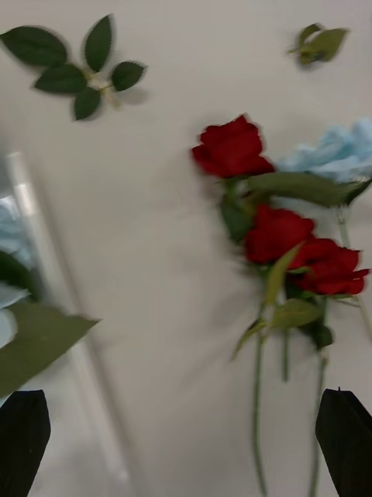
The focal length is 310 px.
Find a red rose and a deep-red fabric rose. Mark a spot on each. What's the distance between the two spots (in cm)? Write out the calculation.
Red rose: pixel (236, 147), depth ≈ 32.3 cm
Deep-red fabric rose: pixel (271, 235), depth ≈ 31.8 cm
Difference in the image plane ≈ 10.0 cm
Depth difference = 32.3 − 31.8 = 0.5 cm
Straight-line distance = √(difference in the image plane² + depth difference²) = √(10.0² + 0.5²) = 10.0 cm
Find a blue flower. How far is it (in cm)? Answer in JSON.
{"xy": [340, 154], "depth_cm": 31.9}
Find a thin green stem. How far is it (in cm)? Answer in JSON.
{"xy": [256, 447], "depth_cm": 32.9}
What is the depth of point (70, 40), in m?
0.348
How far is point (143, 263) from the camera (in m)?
0.327
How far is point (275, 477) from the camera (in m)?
0.329
